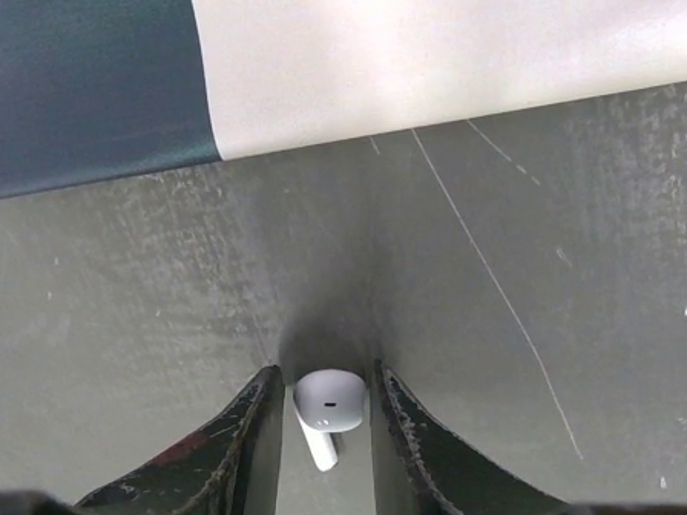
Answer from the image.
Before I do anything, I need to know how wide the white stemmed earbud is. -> 1.5 cm
